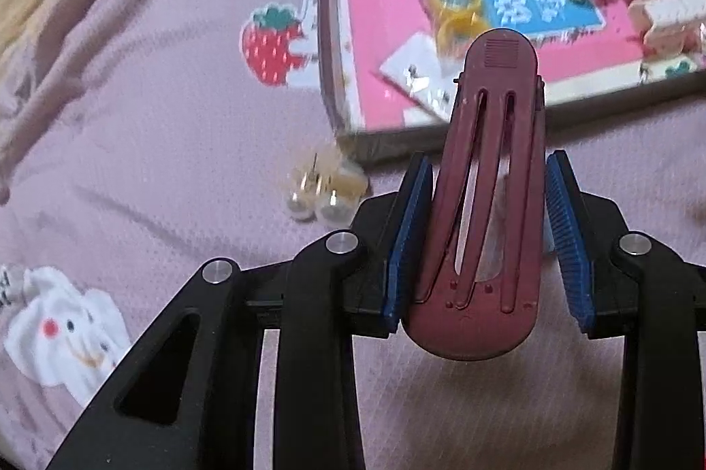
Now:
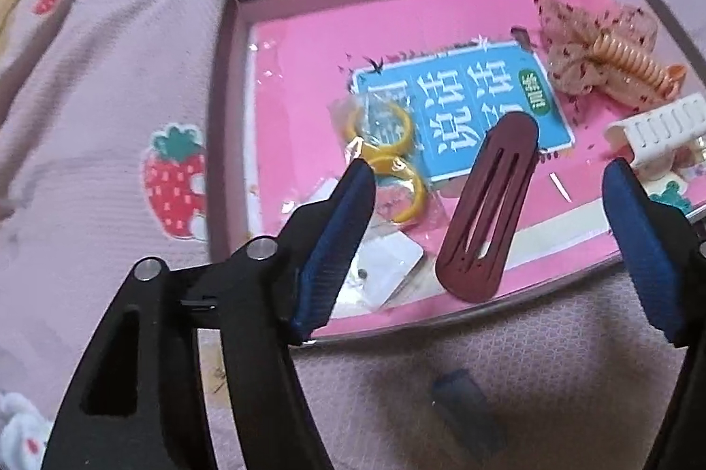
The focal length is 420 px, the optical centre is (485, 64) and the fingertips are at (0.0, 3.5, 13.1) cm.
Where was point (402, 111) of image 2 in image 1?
out of view
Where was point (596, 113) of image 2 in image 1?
[621, 5]
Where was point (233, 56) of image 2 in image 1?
out of view
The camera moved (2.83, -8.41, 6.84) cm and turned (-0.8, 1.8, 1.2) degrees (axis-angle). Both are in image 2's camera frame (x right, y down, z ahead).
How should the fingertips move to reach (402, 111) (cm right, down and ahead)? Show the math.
Match in image 1: out of view, so can't triangulate
Depth by eye: about 23.2 cm
Right of the camera = (x - centre x) * depth / focal length = (402 - 485) * 23.2 / 420 = -4.6 cm
Down from the camera = (y - centre y) * depth / focal length = (111 - 64) * 23.2 / 420 = 2.6 cm
From the fingertips = (right, down, depth) - fingertips = (-4.6, 2.6, 23.2) - (0.0, 3.5, 13.1) = (-4.6, -0.9, 10.1) cm
Between the fingers? no
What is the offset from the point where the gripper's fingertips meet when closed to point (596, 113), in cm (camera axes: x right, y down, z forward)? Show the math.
Match in image 1: (621, 5)
Lens distortion: small
With the camera's turn undone = (621, 5) rotated by (0.8, -1.8, -1.2) degrees = (606, -3)
Disparity in y = -3 - 113 = -116 px
Pixels from centre = -3 - 64 = -67 px
Depth = (focal length * move down - pixels from centre * move ahead) / disparity = (420 * (-8.41) - (-67) * 6.84) / (-116) = (-3532.2 - (-458.28)) / (-116) = -3073.92 / (-116) = 26.5 cm
Right of the camera: about 7.2 cm
Down from the camera: about 3.2 cm
From the fingertips = (right, down, depth) - fingertips = (7.2, 3.2, 26.5) - (0.0, 3.5, 13.1) = (7.2, -0.3, 13.4) cm
Between the fingers? no
